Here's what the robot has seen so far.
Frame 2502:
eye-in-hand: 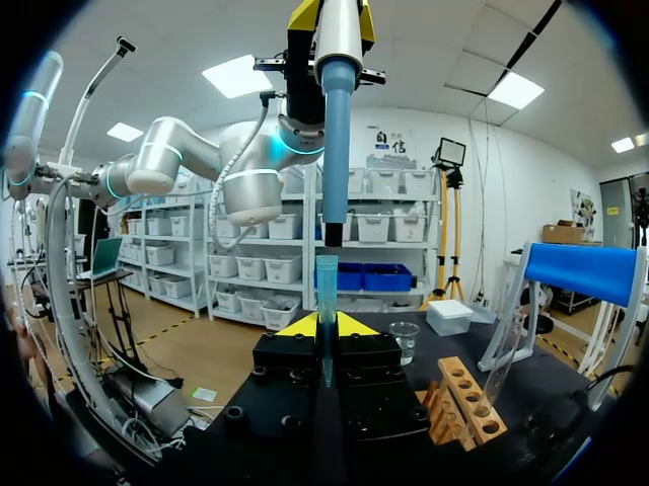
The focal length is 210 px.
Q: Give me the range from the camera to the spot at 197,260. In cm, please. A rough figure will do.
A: 255
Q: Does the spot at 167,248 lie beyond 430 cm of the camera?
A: No
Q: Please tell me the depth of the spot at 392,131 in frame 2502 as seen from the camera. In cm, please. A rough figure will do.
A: 229
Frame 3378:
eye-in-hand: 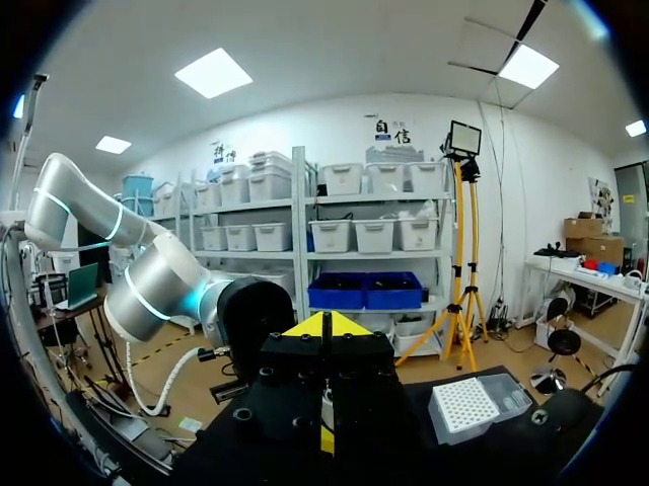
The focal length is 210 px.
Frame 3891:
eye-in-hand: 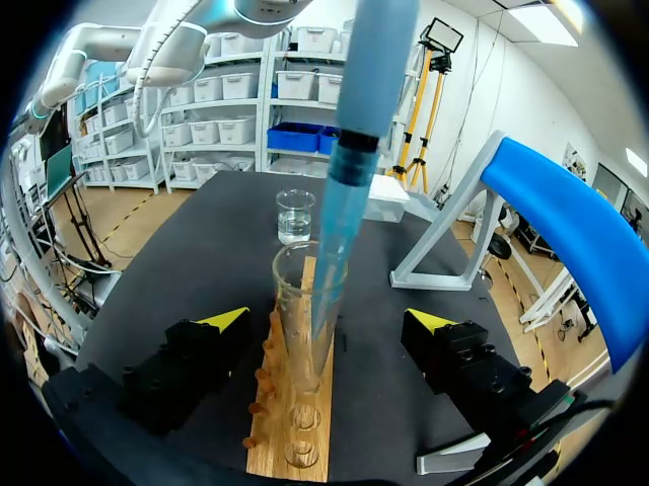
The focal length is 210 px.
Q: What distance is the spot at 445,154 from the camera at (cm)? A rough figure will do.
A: 206
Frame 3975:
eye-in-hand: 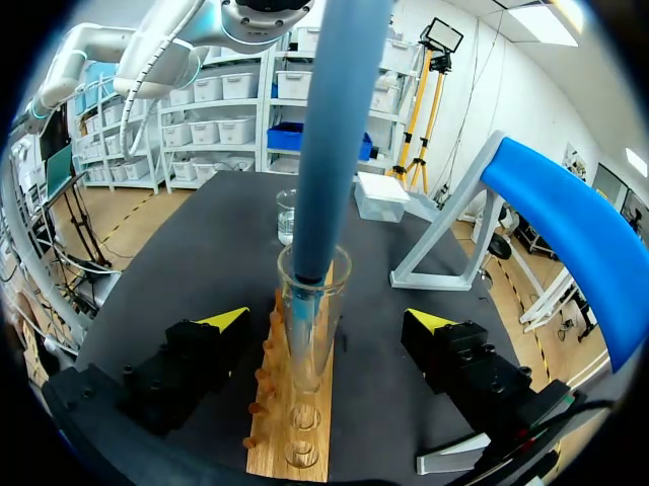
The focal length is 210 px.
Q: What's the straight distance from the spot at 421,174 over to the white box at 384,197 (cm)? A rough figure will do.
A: 205
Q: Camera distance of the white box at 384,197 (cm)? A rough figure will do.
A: 45
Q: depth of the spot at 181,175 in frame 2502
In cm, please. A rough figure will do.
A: 221
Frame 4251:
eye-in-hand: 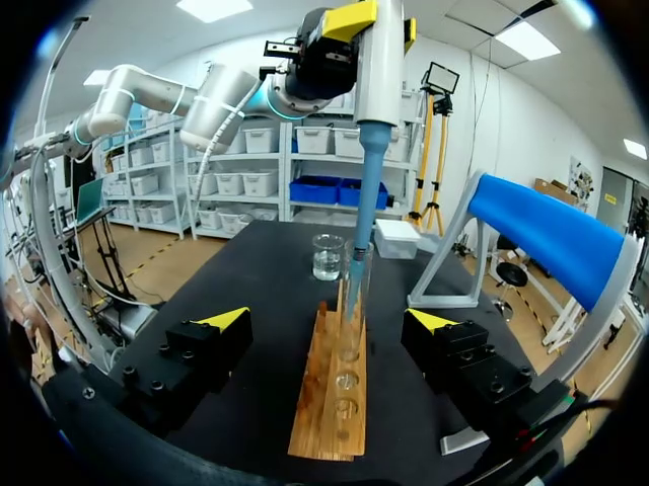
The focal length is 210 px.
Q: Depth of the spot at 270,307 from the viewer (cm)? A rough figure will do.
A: 36
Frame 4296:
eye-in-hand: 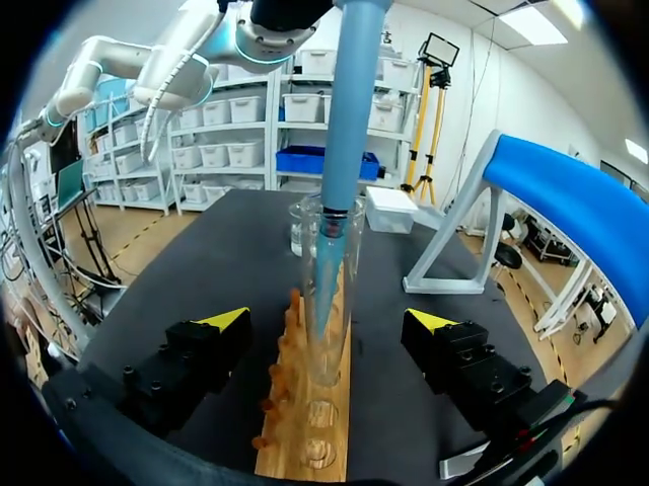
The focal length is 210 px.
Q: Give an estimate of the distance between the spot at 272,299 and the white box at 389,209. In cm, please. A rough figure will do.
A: 31
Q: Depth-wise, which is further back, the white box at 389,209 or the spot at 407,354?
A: white box at 389,209
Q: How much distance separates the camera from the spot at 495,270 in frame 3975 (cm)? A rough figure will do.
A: 160
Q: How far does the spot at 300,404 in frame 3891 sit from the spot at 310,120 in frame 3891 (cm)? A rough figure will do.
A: 227
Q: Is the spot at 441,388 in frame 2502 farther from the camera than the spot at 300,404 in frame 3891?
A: Yes
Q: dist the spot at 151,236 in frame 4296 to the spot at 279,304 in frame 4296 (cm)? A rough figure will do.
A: 220
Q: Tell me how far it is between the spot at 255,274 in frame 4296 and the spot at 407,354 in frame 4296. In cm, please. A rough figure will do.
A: 26
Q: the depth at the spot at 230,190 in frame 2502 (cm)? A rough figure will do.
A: 31
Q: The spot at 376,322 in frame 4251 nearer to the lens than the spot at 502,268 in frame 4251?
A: Yes
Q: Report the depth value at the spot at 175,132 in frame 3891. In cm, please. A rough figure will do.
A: 150
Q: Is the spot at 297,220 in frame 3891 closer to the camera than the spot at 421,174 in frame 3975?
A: Yes
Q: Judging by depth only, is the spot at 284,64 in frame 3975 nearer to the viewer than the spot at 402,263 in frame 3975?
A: No
